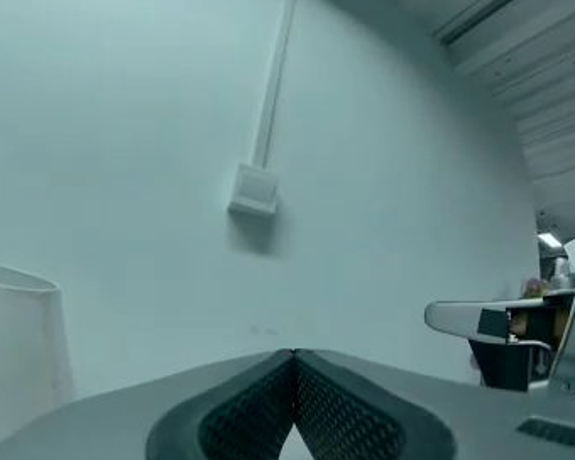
Who's closer to the camera, point (x=489, y=88) or point (x=240, y=288)?
point (x=240, y=288)
Please report the distance between the lens and point (x=481, y=104).
121.6 centimeters
Can you tell how far point (x=75, y=93) is from the camera?
39.3 centimeters
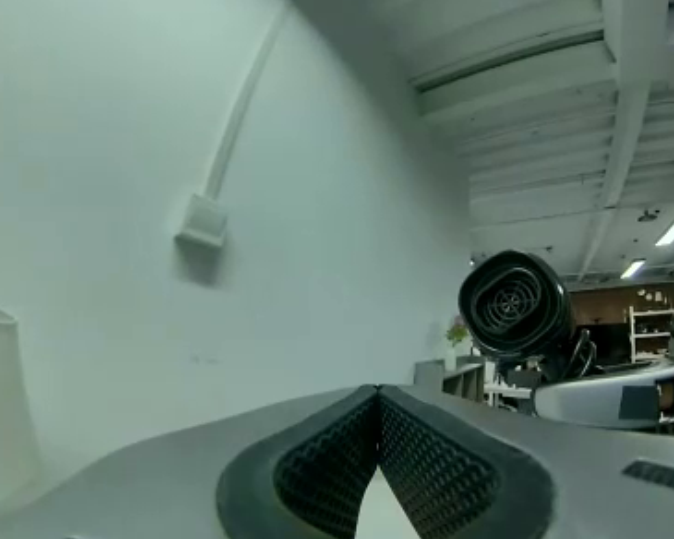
Who's closer to the camera, the hair dryer at (x=514, y=305) or point (x=421, y=63)?
the hair dryer at (x=514, y=305)
Please report the distance between the lens and point (x=215, y=109).
57.2 centimeters
Can you tell how far point (x=519, y=163) is from the camera?
196.8 centimeters
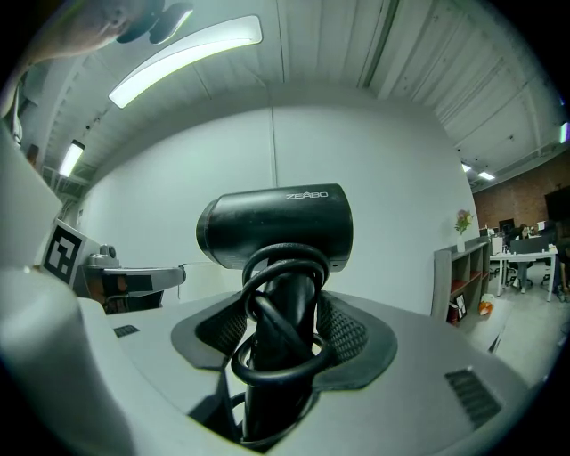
Who's closer to the camera, point (x=289, y=150) or the barrel at (x=276, y=227)?
the barrel at (x=276, y=227)
Please report the distance between the lens and point (x=214, y=211).
10.9 centimeters
Can you tell how far point (x=280, y=181) is from the camera?
72.5 centimeters
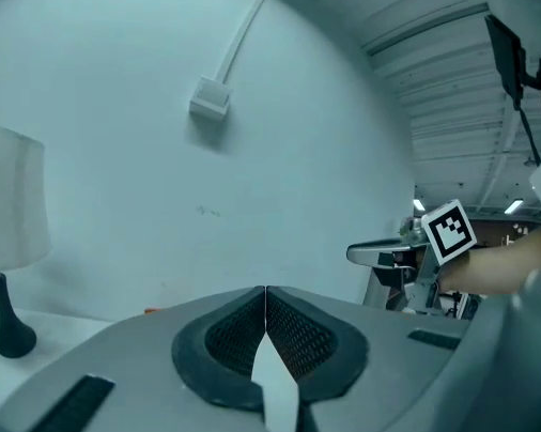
Who's closer to the camera, point (x=395, y=197) or point (x=310, y=245)?
point (x=310, y=245)
Please report the distance between the lens and point (x=171, y=81).
28.8 centimeters
Can you tell how far point (x=245, y=61) is from the camera?
38.0 centimeters
